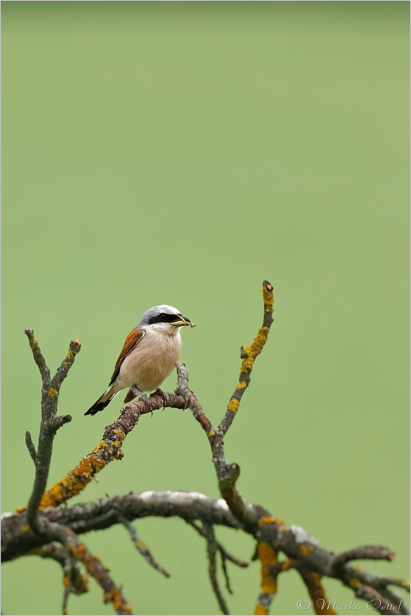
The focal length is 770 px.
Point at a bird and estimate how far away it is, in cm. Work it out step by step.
Position in the image: (146, 355)
Edge pixels: (94, 414), (179, 311)
Size in the image = √((179 - 94)² + (414 - 311)²) = 134 px
Actual size ≈ 17.1 cm
Distance from the camera = focal length · actual size / size in the image = 770 · 17.1 / 134 = 98.3 cm
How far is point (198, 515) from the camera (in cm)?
79.3
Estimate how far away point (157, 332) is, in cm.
97.7
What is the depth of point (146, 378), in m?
0.973
